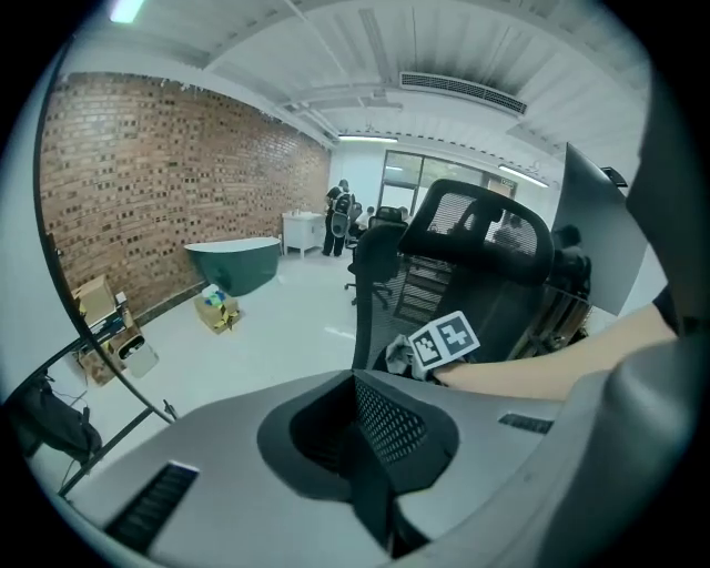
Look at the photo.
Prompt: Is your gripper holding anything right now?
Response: No, nothing can be seen held in the gripper.

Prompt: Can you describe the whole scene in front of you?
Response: You are in a bright room with a brick wall on the left, a white ceiling and a pale floor. A black mesh office chair stands close by, with a person's arm reaching in from the right and a black-and-white square marker near the hand. Farther back there are a dark green tub, a white cabinet, some boxes and people near the windows.

Prompt: Report the point-to-point distance between the spot at pixel x=398, y=356 and the spot at x=335, y=351. Tell me briefly.
Response: Approximately 104 cm.

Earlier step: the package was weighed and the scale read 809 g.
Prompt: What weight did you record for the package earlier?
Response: 809 g

Prompt: Depth estimate for the spot at pixel x=398, y=356, please. Tell me briefly.
Response: Somewhere near 38 cm.

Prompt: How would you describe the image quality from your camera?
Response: Brightly lit, slightly soft, with strong fisheye distortion.

